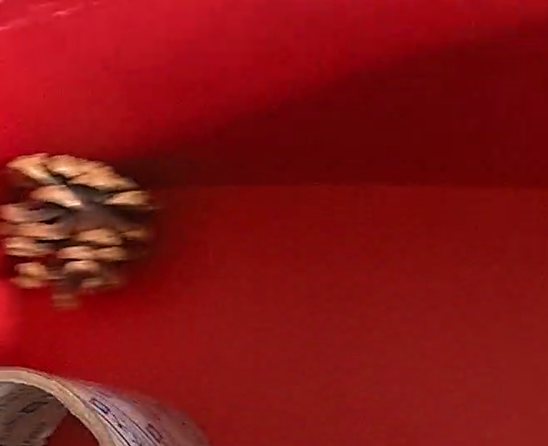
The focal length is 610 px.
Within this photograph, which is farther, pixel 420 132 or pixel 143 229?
pixel 143 229

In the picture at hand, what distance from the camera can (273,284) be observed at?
0.196 meters

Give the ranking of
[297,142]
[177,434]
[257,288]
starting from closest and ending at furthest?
[177,434] → [297,142] → [257,288]

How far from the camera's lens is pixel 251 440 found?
182mm

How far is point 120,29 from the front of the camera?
0.129m

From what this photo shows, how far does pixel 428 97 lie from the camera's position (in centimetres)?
14.5

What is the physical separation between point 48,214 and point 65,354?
0.184 ft

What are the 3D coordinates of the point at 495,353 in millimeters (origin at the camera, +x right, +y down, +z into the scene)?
(65, 35, 170)

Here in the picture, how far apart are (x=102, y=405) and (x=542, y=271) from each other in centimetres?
12.9

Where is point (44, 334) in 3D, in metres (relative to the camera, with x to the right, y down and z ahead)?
(-0.084, 0.040, 0.216)

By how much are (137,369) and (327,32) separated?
0.129 meters

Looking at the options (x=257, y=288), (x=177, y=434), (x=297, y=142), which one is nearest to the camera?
(x=177, y=434)

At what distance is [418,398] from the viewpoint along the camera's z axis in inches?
6.78

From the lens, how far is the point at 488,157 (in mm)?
168

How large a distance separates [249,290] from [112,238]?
0.152ft

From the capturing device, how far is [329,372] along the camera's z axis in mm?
182

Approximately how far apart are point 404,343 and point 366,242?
1.31 inches

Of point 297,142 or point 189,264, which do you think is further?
point 189,264

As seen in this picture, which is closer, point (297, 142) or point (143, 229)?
point (297, 142)

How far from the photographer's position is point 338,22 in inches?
4.84

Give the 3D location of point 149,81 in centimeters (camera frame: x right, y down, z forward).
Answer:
(-3.0, -3.6, 15.0)

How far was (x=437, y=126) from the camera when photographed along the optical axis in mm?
157

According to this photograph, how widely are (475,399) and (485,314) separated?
0.024m
